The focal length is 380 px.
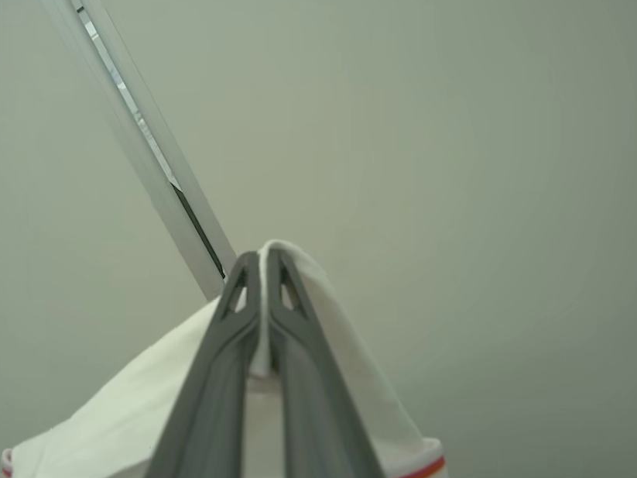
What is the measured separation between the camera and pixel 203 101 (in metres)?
0.409

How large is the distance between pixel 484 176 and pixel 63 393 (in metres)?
0.625

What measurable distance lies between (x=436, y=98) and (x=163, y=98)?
0.957 feet

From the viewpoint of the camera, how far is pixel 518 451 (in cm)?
50.8

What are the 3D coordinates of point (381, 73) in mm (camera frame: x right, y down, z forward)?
(62, -168, 397)

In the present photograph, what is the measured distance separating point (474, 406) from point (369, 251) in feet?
0.762

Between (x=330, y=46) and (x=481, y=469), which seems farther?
(x=481, y=469)

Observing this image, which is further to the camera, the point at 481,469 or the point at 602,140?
the point at 481,469

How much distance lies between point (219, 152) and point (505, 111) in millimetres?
297

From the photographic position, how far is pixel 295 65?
1.307 feet

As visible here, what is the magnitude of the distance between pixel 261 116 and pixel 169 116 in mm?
110

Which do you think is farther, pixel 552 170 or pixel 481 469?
pixel 481 469

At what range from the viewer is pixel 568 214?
1.424 feet

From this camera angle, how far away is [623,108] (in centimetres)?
40.5

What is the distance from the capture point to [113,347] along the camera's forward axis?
48.9 centimetres

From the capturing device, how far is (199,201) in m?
0.439

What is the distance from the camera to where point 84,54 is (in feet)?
1.295

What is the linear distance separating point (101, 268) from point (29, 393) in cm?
25.4

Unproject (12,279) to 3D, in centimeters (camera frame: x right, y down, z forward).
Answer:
(-42.4, 5.8, 46.3)

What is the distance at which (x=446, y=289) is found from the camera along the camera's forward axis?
45.6cm

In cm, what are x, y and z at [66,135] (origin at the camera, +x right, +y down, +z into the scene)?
(-30.9, -12.7, 41.8)
